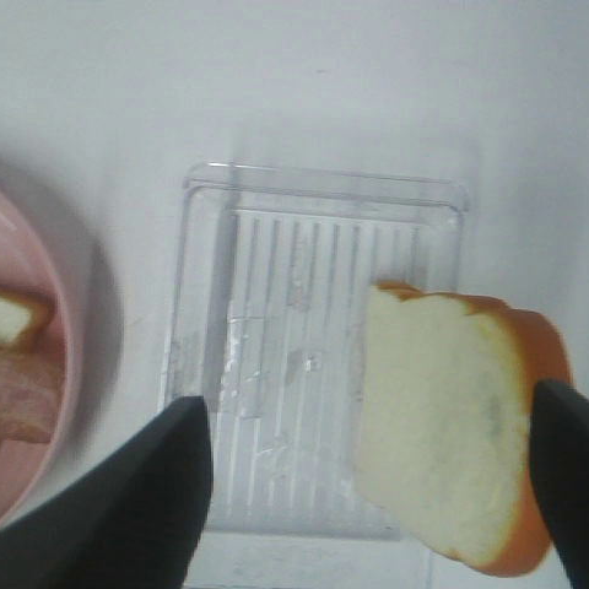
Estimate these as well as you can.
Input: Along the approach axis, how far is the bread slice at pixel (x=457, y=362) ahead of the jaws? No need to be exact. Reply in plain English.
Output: It's 4 in.
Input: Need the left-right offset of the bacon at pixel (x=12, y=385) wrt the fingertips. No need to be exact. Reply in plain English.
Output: Approximately 6 in to the left.
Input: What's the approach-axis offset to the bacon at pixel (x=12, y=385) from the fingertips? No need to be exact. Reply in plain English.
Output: The bacon at pixel (x=12, y=385): 6 in.
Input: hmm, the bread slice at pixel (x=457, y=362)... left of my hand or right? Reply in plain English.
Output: Confirmed: right.
